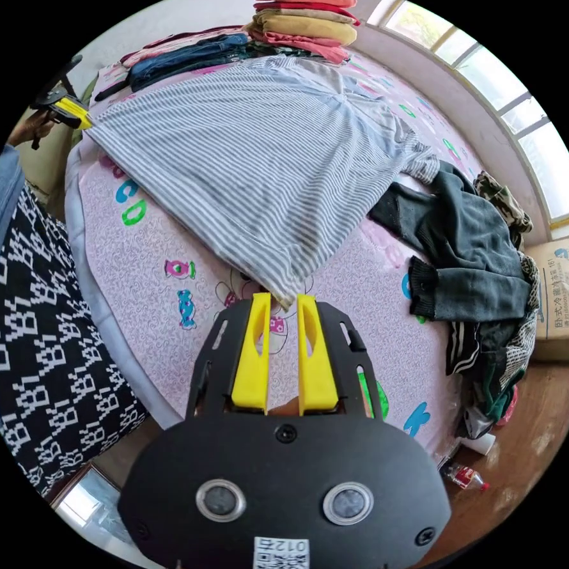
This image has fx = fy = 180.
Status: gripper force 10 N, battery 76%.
Q1. Order the spot at (385, 309) and the spot at (209, 175) by distance to the camera: which is closest?
A1. The spot at (209, 175) sits closer.

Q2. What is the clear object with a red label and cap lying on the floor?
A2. It is a plastic drink bottle.

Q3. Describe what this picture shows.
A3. A black and yellow gripper is near a striped garment spread out on a patterned surface, with piles of clothes around it and a second gripper at the left.

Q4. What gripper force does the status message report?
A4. The reported gripper force is 10 N.

